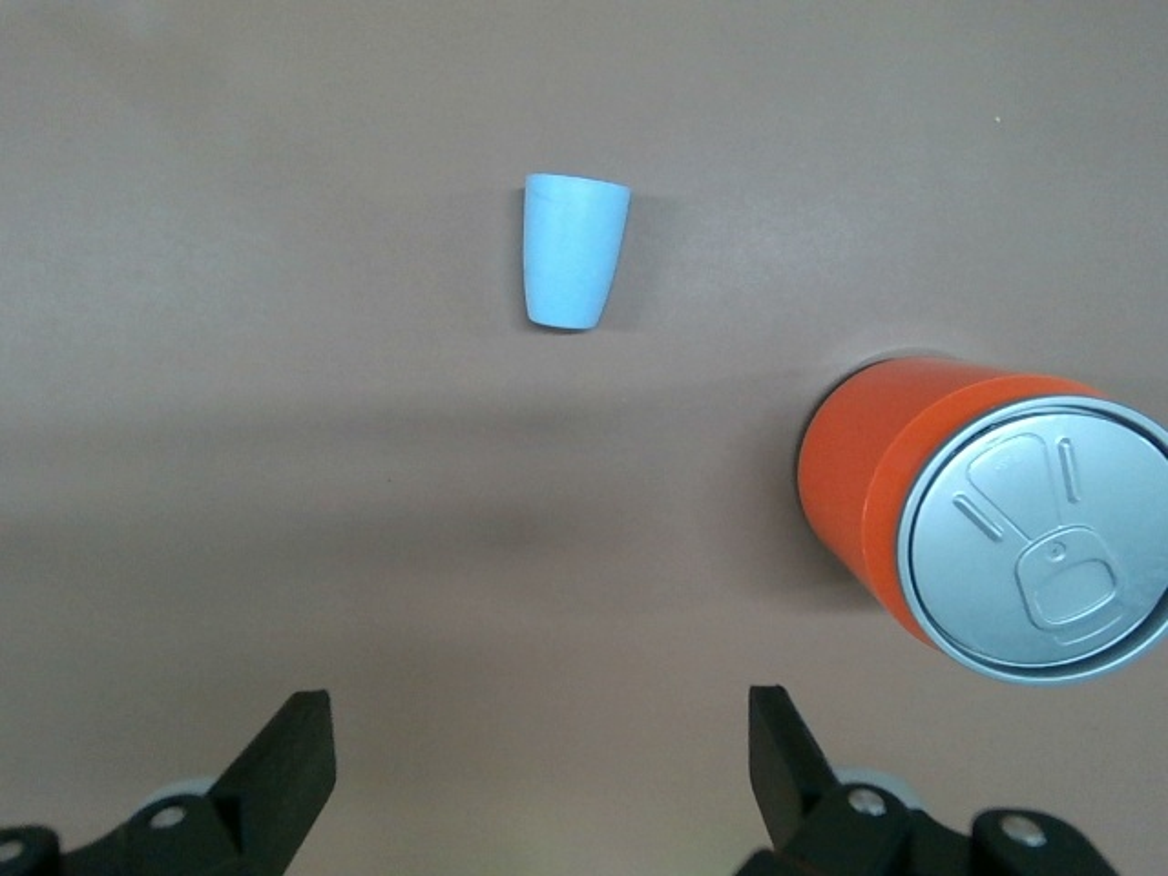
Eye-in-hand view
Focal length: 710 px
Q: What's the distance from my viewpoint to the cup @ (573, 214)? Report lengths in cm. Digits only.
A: 49.9
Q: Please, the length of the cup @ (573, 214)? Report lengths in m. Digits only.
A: 0.108
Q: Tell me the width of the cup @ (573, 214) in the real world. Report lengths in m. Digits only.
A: 0.071
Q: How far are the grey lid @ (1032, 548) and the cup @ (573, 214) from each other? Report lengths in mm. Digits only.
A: 354
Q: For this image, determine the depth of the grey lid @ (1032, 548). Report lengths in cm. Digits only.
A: 38.4
